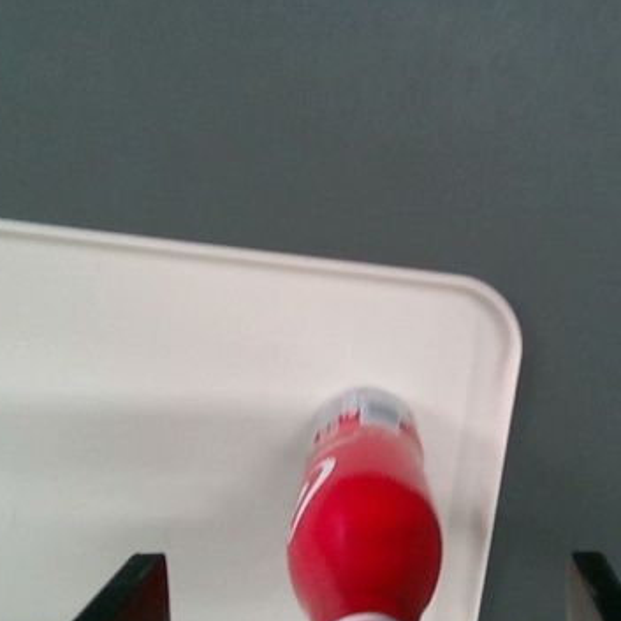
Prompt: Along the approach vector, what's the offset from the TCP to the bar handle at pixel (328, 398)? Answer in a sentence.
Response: This image doesn't seem to have a bar handle in it.

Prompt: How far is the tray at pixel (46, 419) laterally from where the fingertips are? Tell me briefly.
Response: Just about 0.148 m left.

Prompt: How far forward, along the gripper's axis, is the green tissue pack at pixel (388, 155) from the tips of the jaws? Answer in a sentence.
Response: The camera can't see the green tissue pack from here.

